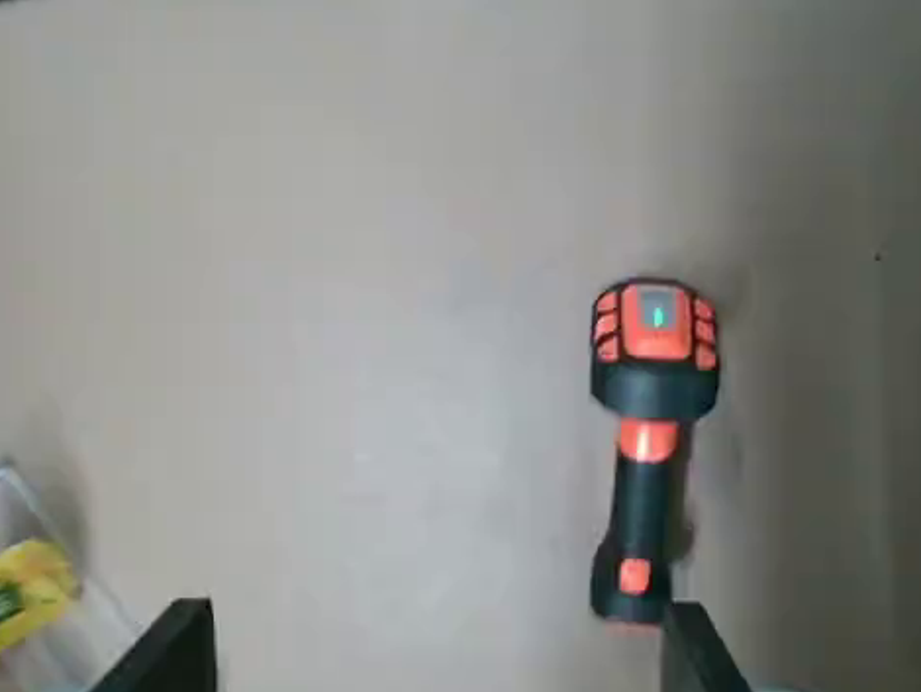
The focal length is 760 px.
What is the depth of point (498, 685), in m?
0.53
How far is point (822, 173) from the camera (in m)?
0.45
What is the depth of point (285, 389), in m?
0.52
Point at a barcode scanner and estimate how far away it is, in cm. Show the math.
Position in the image: (645, 445)
Edges: (653, 622), (655, 279)
Span in pixels = sqrt((655 - 653)^2 + (622 - 279)^2) = 343 px
Real span: about 19.5 cm
Distance = focal length * real span / span in pixels = 760 * 19.5 / 343 = 43.2 cm
